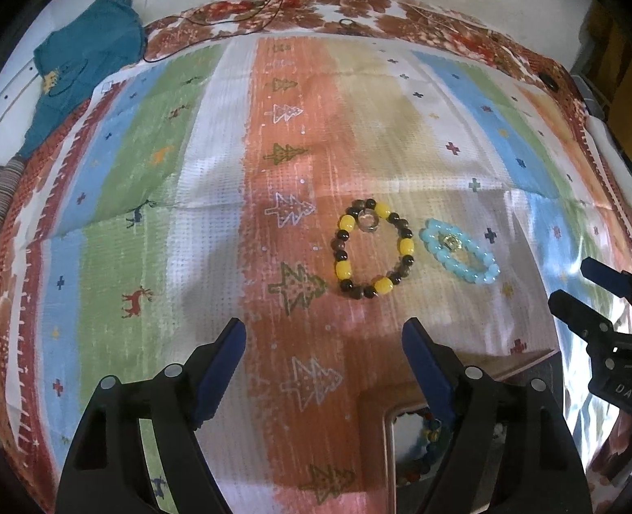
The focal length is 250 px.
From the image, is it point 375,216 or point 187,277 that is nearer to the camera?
point 187,277

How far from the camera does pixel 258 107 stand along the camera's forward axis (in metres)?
0.251

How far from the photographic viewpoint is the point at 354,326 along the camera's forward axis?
0.173 metres

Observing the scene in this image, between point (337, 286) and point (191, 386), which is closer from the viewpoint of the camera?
point (191, 386)

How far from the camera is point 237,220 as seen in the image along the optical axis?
19.7cm

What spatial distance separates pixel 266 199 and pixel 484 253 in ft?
0.669

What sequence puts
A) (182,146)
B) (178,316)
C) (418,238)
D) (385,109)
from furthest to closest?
(385,109), (182,146), (418,238), (178,316)

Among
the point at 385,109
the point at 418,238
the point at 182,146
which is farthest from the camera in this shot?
the point at 385,109

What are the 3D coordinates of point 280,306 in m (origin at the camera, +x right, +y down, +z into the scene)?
(-0.025, 0.035, 0.174)

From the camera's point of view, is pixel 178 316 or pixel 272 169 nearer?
pixel 178 316

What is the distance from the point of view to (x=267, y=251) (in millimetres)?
189

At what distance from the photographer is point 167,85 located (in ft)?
0.922

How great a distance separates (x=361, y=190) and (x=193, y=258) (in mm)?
153

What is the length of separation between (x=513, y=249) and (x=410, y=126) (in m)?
0.180

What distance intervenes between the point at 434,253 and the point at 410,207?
0.047 meters

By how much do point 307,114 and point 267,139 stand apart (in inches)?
2.38

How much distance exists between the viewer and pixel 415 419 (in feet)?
0.471

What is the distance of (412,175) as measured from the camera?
0.220 meters

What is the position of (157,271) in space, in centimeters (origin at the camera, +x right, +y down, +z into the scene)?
(-13.0, 1.2, 17.5)

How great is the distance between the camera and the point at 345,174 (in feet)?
0.717

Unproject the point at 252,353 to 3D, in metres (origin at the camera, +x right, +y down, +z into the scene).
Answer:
(-0.043, 0.065, 0.157)

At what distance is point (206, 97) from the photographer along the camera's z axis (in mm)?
258

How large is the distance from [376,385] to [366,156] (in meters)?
0.203
